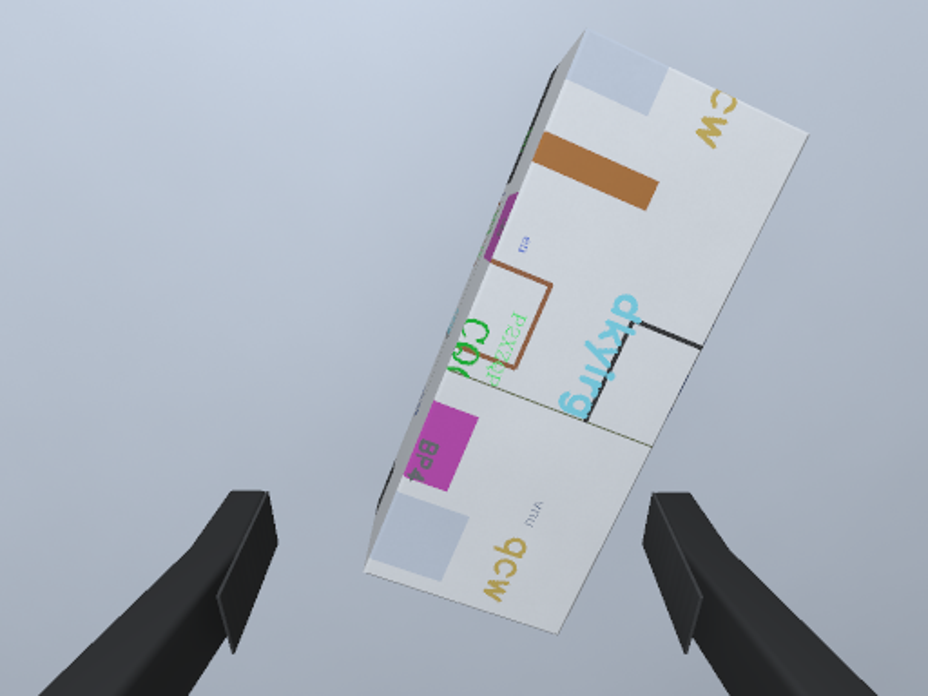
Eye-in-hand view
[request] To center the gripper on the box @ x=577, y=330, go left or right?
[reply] right
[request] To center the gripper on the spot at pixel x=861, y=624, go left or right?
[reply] right
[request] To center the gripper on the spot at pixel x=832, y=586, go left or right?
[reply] right
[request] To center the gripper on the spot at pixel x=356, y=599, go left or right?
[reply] left
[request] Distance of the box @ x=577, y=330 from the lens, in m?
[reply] 0.128 m
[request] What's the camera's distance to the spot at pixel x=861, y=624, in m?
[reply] 0.195 m
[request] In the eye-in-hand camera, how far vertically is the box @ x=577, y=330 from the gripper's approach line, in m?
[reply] 0.055 m up
